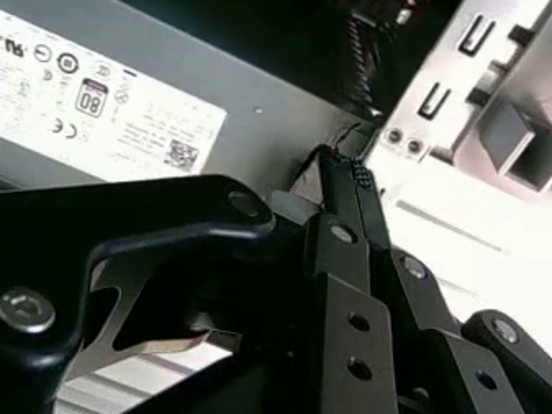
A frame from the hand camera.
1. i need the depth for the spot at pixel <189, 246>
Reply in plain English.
Looking through the camera, the spot at pixel <189, 246> is about 10.4 cm away.
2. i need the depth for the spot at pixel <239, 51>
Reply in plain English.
Looking through the camera, the spot at pixel <239, 51> is about 21.2 cm away.
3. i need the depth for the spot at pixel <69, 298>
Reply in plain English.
Looking through the camera, the spot at pixel <69, 298> is about 7.9 cm away.
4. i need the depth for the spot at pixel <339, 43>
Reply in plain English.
Looking through the camera, the spot at pixel <339, 43> is about 28.1 cm away.
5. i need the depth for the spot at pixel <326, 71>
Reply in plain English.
Looking through the camera, the spot at pixel <326, 71> is about 23.7 cm away.
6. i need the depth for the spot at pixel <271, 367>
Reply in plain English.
Looking through the camera, the spot at pixel <271, 367> is about 8.7 cm away.
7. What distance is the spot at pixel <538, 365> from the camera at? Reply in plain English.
From the look of it, the spot at pixel <538, 365> is 10.9 cm from the camera.
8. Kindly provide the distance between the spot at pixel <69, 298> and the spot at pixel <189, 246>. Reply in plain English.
Measured point to point, the spot at pixel <69, 298> and the spot at pixel <189, 246> are 2.8 cm apart.
